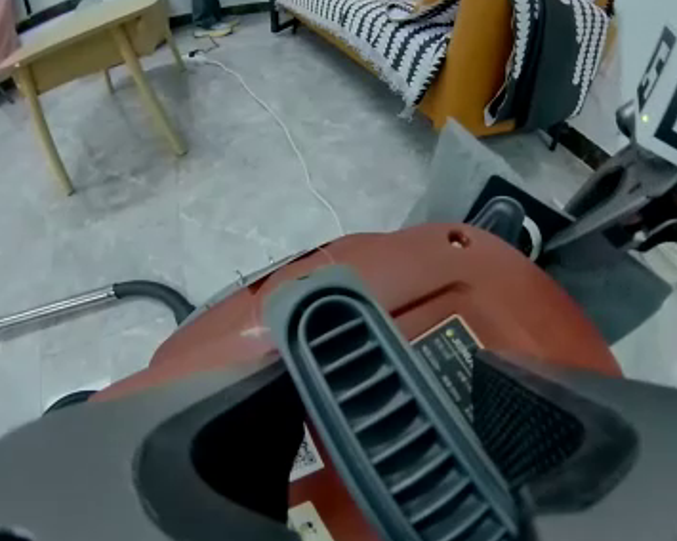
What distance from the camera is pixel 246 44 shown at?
143.2 centimetres

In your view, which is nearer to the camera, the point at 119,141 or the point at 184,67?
the point at 119,141

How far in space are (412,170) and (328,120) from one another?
15.01 inches

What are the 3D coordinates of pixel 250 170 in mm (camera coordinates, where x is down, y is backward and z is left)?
(-287, -814, 265)

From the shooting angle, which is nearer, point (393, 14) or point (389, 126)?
point (393, 14)

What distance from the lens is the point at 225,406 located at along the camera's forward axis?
8.0 cm

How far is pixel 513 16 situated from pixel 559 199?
24.66 inches

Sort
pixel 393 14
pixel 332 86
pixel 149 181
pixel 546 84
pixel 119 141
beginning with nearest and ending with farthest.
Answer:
1. pixel 546 84
2. pixel 393 14
3. pixel 149 181
4. pixel 119 141
5. pixel 332 86

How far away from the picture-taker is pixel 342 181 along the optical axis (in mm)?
785

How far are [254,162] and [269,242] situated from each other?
0.313 metres

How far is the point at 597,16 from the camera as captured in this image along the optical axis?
387mm

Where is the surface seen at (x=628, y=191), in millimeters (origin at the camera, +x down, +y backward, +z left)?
(-45, -129, -190)

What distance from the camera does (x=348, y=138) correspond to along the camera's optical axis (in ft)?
2.937

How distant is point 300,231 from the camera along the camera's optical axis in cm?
69.8

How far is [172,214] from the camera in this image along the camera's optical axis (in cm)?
73.1

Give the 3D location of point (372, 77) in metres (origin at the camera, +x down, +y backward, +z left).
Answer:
(-0.907, -1.162, -0.140)

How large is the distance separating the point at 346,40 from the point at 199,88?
74.1 cm

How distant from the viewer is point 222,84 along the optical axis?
1129 mm

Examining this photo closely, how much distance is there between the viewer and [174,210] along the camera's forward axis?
0.739 meters

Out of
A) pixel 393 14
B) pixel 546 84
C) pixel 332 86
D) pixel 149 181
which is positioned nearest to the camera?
pixel 546 84

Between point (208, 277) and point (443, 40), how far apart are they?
0.758 meters

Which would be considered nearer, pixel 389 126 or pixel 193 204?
pixel 193 204

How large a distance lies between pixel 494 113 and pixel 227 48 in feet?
5.446
